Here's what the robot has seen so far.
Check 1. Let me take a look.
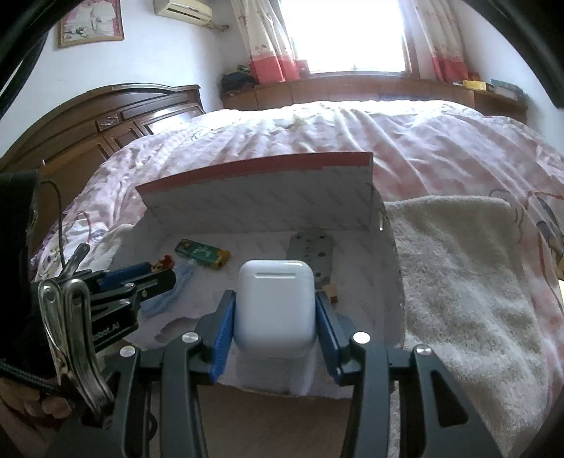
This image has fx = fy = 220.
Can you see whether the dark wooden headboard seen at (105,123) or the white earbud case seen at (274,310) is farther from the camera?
dark wooden headboard
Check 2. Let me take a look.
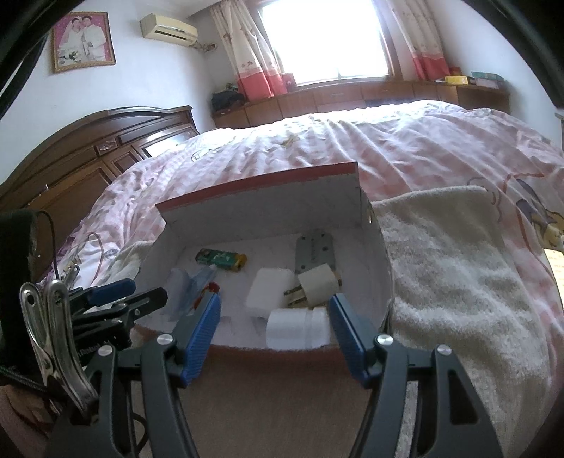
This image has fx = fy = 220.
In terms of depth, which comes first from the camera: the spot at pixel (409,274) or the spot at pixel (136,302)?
spot at pixel (136,302)
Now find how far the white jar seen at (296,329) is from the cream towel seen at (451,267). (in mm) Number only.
175
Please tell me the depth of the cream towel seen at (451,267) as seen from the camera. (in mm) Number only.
168
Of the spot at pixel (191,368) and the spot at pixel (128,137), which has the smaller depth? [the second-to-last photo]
spot at pixel (191,368)
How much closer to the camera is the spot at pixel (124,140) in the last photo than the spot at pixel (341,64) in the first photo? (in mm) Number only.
816
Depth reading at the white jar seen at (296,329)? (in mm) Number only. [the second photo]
144
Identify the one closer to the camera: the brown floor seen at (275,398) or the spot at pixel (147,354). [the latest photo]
spot at pixel (147,354)
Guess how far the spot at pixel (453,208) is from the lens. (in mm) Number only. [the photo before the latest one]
179
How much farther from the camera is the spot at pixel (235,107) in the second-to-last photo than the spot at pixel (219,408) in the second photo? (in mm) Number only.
1912
